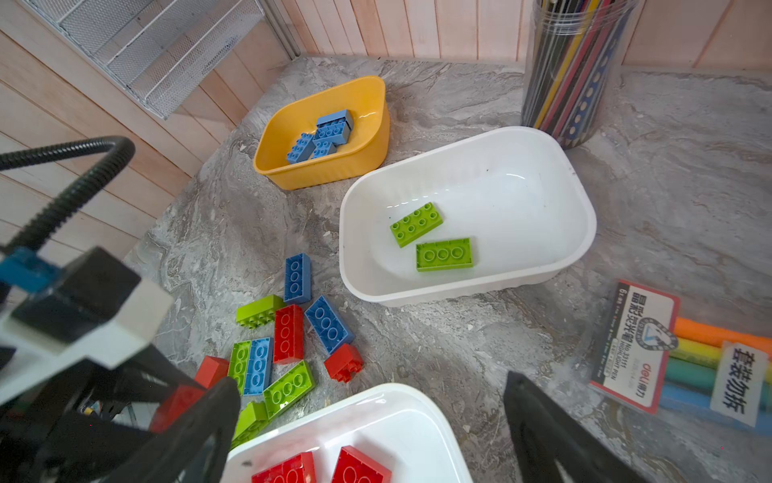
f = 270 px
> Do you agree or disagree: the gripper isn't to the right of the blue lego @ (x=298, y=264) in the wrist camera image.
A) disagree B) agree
A) disagree
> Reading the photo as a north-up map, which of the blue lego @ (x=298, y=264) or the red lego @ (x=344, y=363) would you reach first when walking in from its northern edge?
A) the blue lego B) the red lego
A) the blue lego
